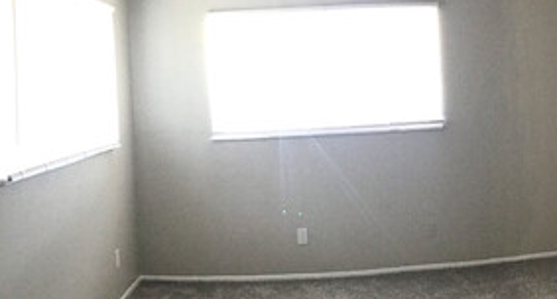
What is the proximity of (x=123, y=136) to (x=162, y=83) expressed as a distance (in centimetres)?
54

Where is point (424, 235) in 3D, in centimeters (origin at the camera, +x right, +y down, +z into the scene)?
(103, 62, 581)

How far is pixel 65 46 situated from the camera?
12.7 feet

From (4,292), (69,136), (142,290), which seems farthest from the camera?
(142,290)

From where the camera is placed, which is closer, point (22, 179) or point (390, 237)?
point (22, 179)

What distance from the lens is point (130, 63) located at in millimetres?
5438

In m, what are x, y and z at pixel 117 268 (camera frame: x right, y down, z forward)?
(-1.03, 0.76, 4.84)

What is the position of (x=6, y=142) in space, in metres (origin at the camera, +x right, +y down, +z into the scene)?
(-1.08, -0.03, 2.99)

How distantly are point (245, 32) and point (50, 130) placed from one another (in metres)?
2.24

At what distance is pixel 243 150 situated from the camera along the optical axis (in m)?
5.52

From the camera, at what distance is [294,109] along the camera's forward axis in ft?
18.4

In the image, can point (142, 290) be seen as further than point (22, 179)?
Yes

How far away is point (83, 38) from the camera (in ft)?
13.9

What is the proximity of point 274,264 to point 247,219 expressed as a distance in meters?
0.38

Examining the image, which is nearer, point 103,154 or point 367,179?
point 103,154

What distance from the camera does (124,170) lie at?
5.15 metres

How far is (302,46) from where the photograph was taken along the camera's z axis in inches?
219

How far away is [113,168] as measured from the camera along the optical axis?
481 centimetres

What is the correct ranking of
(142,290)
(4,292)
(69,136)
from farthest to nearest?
1. (142,290)
2. (69,136)
3. (4,292)

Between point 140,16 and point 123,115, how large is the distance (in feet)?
2.46

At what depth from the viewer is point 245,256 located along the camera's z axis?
5.56 m

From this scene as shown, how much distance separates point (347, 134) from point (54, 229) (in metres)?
2.61

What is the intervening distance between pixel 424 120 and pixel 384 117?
283 mm
